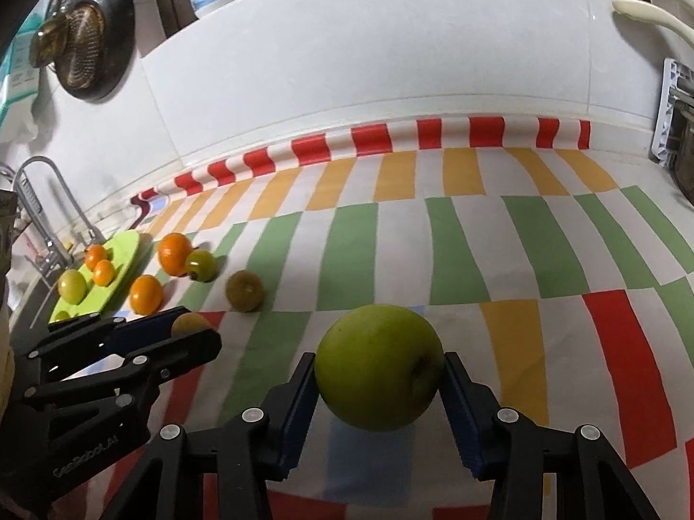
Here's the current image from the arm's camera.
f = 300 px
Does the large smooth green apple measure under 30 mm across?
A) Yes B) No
B) No
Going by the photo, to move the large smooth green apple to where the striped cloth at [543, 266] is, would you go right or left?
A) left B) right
B) right
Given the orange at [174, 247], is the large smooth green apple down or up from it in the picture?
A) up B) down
B) down
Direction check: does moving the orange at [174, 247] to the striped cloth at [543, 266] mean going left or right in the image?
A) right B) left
A) right
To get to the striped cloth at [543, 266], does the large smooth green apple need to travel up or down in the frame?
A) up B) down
A) up
